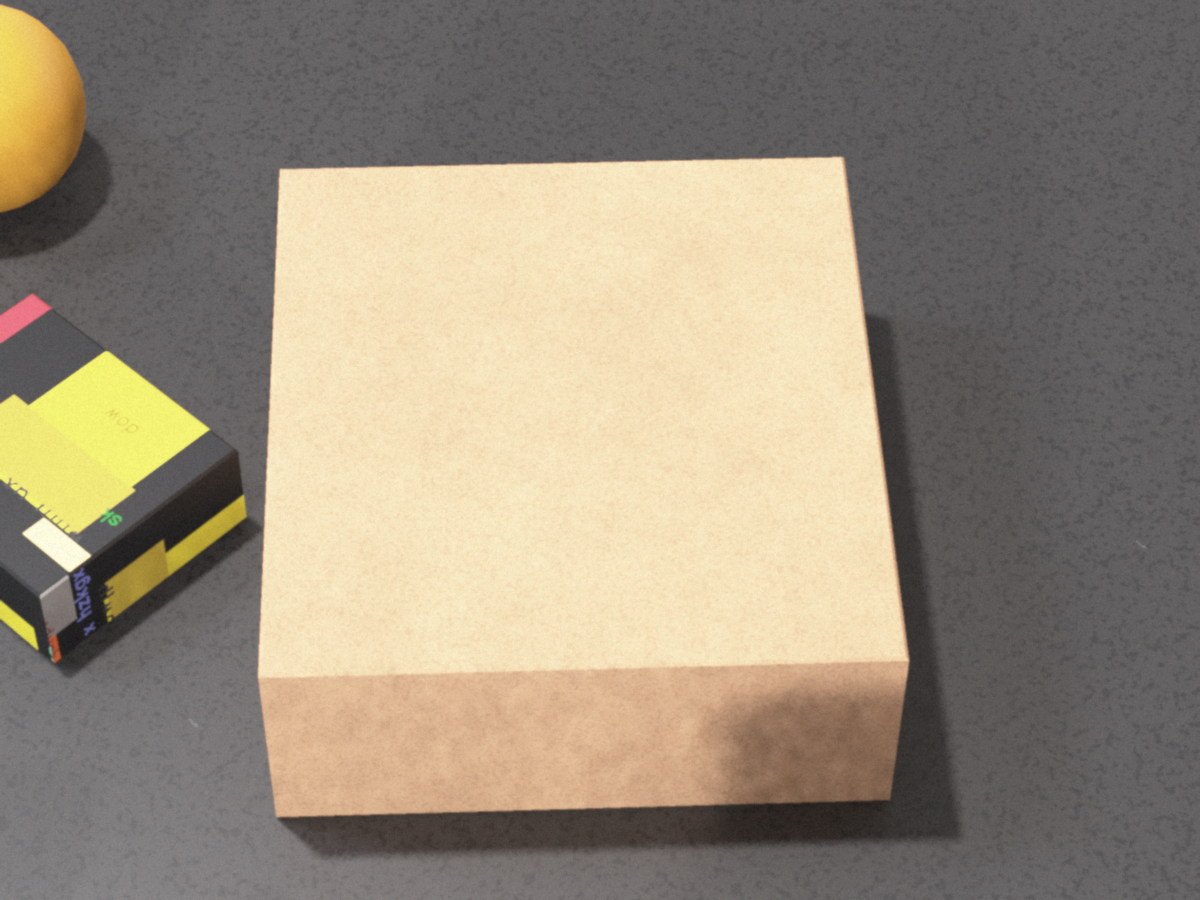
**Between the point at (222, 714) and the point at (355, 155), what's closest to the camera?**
The point at (222, 714)

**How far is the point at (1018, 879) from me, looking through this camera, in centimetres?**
75.7 cm

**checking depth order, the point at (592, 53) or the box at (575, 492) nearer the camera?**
The box at (575, 492)

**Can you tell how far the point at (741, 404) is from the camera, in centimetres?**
77.9 cm

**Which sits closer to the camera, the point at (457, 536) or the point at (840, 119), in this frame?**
The point at (457, 536)

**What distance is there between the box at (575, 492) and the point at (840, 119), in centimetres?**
22.3 cm

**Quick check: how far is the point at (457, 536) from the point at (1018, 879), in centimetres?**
16.2 cm

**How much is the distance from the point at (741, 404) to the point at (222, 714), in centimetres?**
15.5 cm

